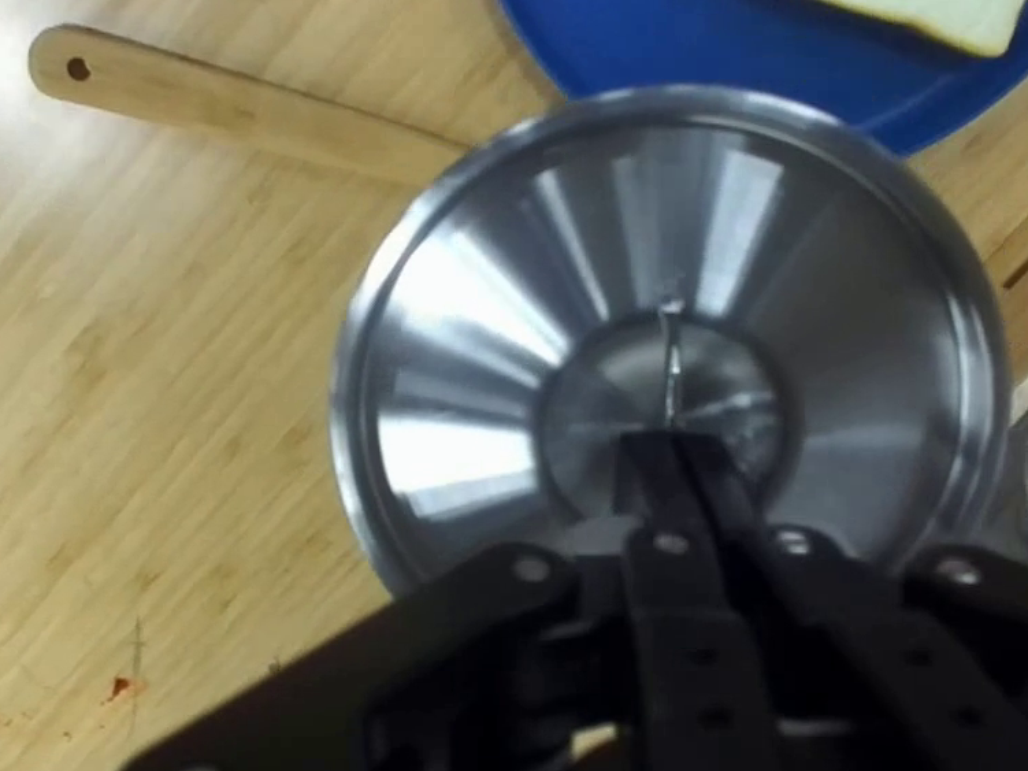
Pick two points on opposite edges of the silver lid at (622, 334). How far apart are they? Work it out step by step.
Actual size: about 12.2 cm
Opposite edges: (335, 355), (997, 308)
Apparent size = sqrt((997 - 335)^2 + (355 - 308)^2) = 664 px
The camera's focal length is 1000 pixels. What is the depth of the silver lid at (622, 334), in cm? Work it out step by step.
Distance = focal length * actual size / apparent size = 1000 * 12.2 / 664 = 18.4 cm
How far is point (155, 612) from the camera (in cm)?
43.0
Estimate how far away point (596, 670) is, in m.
0.124
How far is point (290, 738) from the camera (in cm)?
9.1
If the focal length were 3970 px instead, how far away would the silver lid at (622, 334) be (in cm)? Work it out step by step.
Distance = focal length * actual size / apparent size = 3970 * 12.2 / 664 = 72.9 cm
